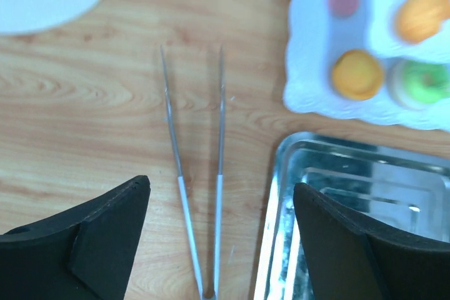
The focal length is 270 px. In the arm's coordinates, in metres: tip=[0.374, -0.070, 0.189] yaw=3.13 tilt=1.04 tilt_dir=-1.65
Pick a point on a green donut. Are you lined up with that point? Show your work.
Green donut: at (426, 80)
Going straight down, the gripper lands at: (206, 191)
Offset right in the picture ≈ 0.261 m
Offset up in the picture ≈ 0.137 m
Picture right, in the arm's axes = (cos(yaw), sin(yaw)) = (cos(3.13), sin(3.13)) = (-1.000, 0.012)
Picture up, in the arm's axes = (-sin(yaw), cos(yaw)) = (-0.012, -1.000)
Move = offset right * picture right + offset up * picture up = 0.261 * (-1.000, 0.012) + 0.137 * (-0.012, -1.000) = (-0.263, -0.134) m
New position = tip + move = (0.374, -0.070) + (-0.263, -0.134) = (0.111, -0.204) m
Length of the move = sqrt((-0.263)^2 + (-0.134)^2) = 0.295 m
Lined up (within 0.02 m)? 0.295 >= 0.02, so no
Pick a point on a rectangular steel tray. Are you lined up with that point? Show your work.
Rectangular steel tray: at (405, 187)
Going straight down, the gripper lands at: (206, 191)
Offset right in the picture ≈ 0.254 m
Offset up in the picture ≈ 0.010 m
Picture right, in the arm's axes = (cos(yaw), sin(yaw)) = (cos(3.13), sin(3.13)) = (-1.000, 0.012)
Picture up, in the arm's axes = (-sin(yaw), cos(yaw)) = (-0.012, -1.000)
Move = offset right * picture right + offset up * picture up = 0.254 * (-1.000, 0.012) + 0.010 * (-0.012, -1.000) = (-0.254, -0.007) m
New position = tip + move = (0.374, -0.070) + (-0.254, -0.007) = (0.120, -0.077) m
Length of the move = sqrt((-0.254)^2 + (-0.007)^2) = 0.254 m
Lined up (within 0.02 m)? 0.254 >= 0.02, so no
